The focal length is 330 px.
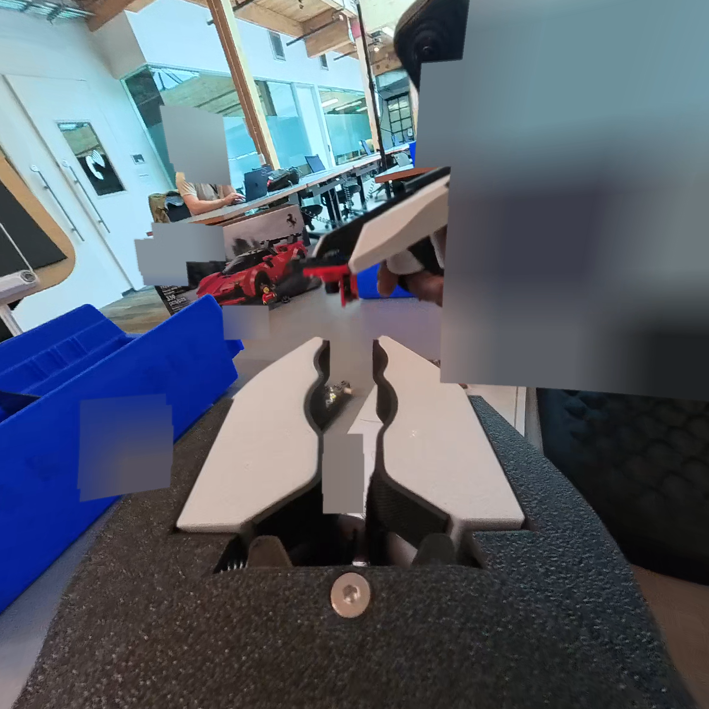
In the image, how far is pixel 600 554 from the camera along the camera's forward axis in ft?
0.187

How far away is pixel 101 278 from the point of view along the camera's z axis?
422.8 centimetres

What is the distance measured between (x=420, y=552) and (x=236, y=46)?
17.263 feet

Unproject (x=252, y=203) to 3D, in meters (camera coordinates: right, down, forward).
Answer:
(-0.736, -1.094, 2.459)

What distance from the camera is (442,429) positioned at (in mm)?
83

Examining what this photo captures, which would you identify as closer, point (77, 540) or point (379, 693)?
point (379, 693)

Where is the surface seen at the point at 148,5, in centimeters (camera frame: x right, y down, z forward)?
(-253.4, -428.7, 423.1)

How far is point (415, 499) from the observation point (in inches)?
2.62

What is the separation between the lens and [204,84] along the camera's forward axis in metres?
5.072

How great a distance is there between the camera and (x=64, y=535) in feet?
0.753

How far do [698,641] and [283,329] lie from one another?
0.462 meters

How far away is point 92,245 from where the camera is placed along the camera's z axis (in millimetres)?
4145

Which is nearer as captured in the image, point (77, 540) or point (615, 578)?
point (615, 578)

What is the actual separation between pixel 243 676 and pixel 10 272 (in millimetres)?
502

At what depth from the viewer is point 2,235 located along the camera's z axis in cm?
36.8

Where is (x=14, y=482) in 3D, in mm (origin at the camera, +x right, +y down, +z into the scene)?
(-209, 79, 201)

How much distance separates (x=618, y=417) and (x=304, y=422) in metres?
0.206

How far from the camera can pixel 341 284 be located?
15.3 cm

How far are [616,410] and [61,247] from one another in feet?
1.934

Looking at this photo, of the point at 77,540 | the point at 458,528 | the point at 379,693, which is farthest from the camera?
the point at 77,540

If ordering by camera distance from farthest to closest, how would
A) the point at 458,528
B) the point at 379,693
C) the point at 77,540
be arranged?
the point at 77,540, the point at 458,528, the point at 379,693

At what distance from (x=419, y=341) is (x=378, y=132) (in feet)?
8.751

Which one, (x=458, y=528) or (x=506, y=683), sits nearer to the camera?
(x=506, y=683)
